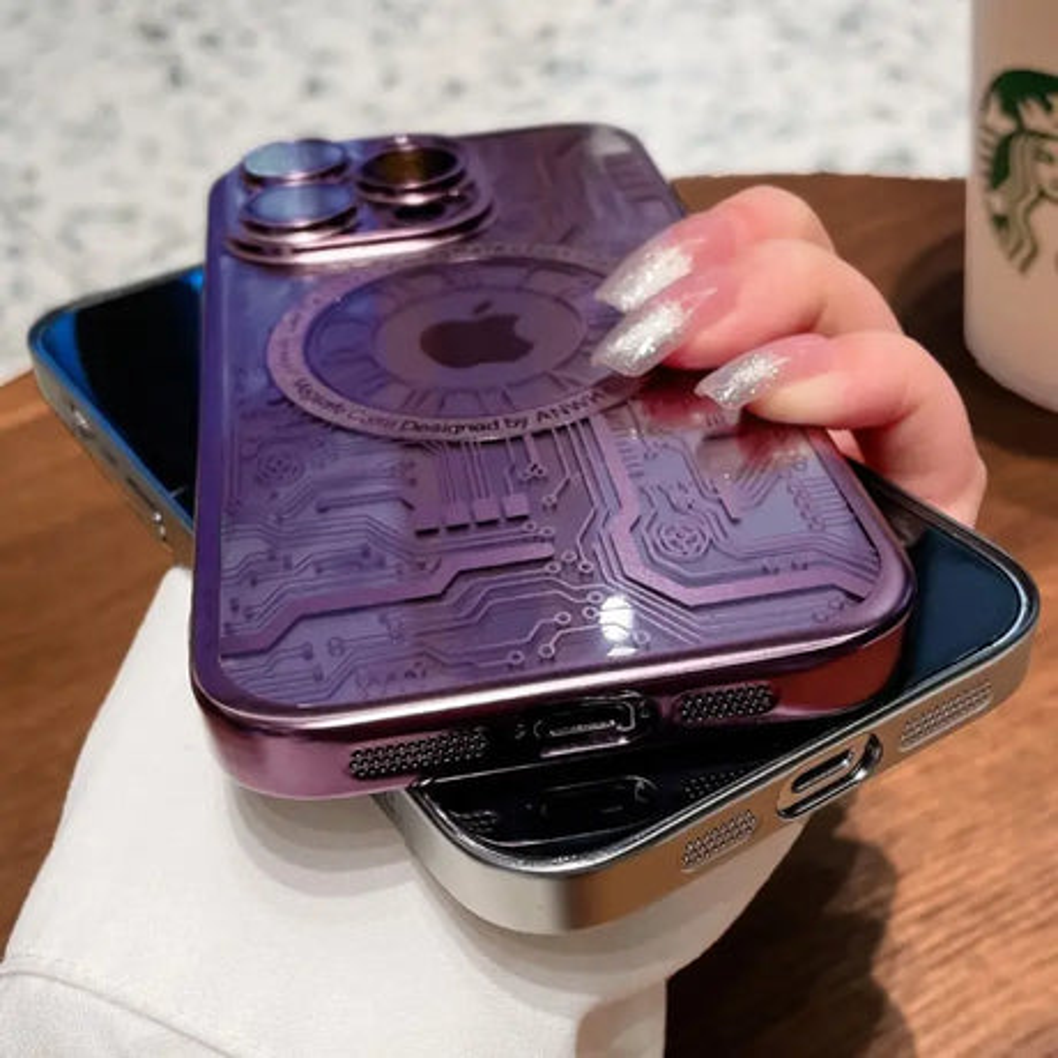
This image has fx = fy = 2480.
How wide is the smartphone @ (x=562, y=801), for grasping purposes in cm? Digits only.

7.2

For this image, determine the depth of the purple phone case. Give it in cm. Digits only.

32.9

